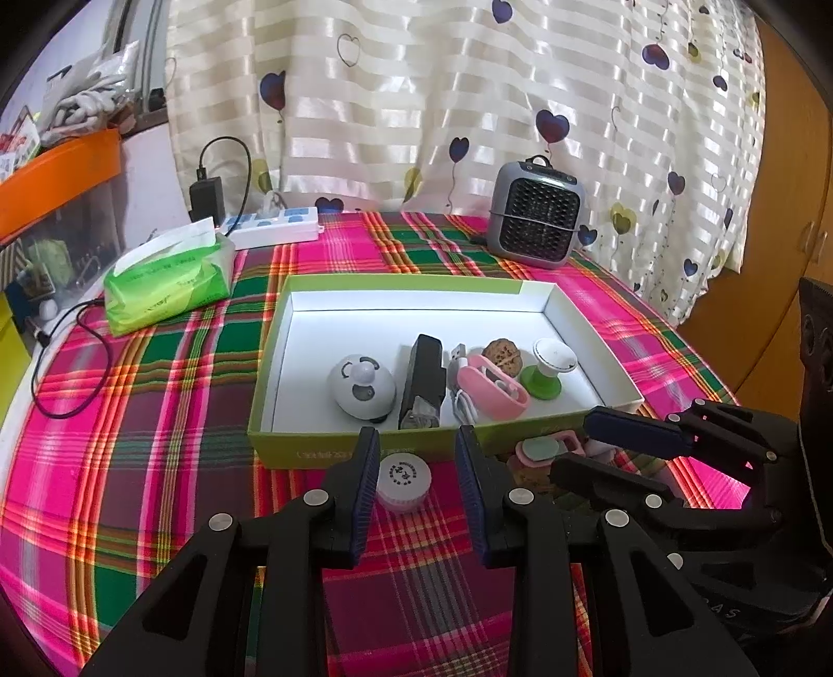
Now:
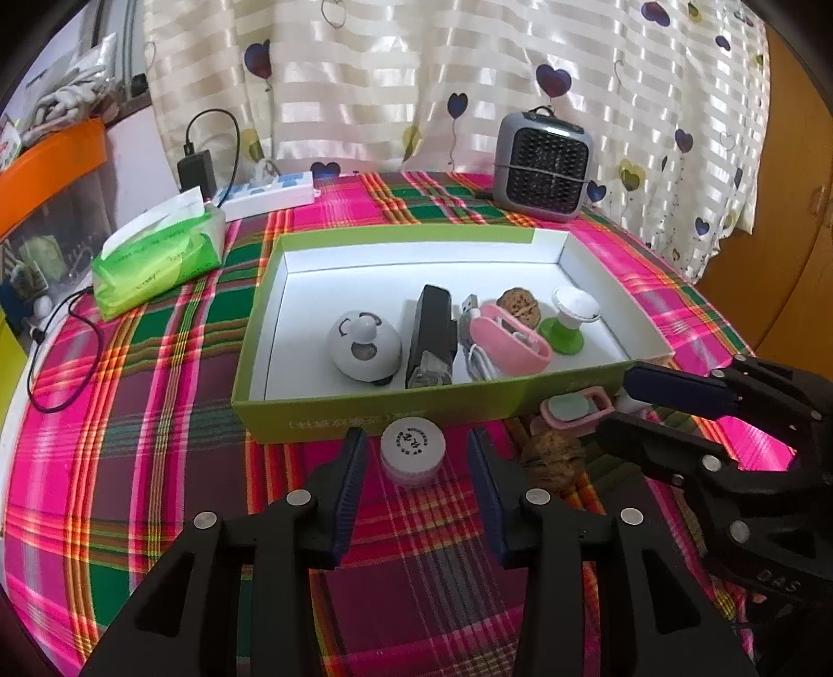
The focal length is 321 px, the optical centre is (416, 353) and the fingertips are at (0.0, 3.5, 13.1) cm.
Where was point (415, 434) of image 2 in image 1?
[406, 468]
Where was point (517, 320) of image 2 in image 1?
[500, 369]
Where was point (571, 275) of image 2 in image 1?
[555, 324]
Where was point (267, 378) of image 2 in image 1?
[274, 411]
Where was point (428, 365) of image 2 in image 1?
[419, 409]
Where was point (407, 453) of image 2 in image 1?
[398, 483]
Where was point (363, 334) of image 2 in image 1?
[363, 377]
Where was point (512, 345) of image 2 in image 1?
[493, 392]
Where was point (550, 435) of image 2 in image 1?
[521, 472]
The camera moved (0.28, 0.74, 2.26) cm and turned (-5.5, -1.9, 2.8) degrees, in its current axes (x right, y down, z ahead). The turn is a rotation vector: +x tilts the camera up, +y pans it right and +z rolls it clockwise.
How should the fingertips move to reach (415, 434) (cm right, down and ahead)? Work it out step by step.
In image 1: (406, 468)
Lens distortion: small
Without the rotation = (406, 468) rotated by (5.5, 1.9, -2.8) degrees = (422, 434)
Disparity in x = 422 - 415 = 7 px, too small to triangulate
Estimated depth ≈ 12.9 cm
Right of the camera ≈ 0.0 cm
Down from the camera ≈ 3.4 cm
From the fingertips = (right, down, depth) - fingertips = (0.0, 3.4, 12.9) - (0.0, 3.5, 13.1) = (0.0, -0.1, -0.2) cm
Would the fingertips close on that exact spot? yes
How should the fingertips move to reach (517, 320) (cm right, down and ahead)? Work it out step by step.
In image 1: (500, 369)
Lens distortion: too large to triangulate
Estimated depth ≈ 17.5 cm
Right of the camera ≈ 5.7 cm
Down from the camera ≈ -1.9 cm
From the fingertips = (right, down, depth) - fingertips = (5.7, -1.9, 17.5) - (0.0, 3.5, 13.1) = (5.7, -5.4, 4.4) cm
Would the fingertips close on that exact spot? no
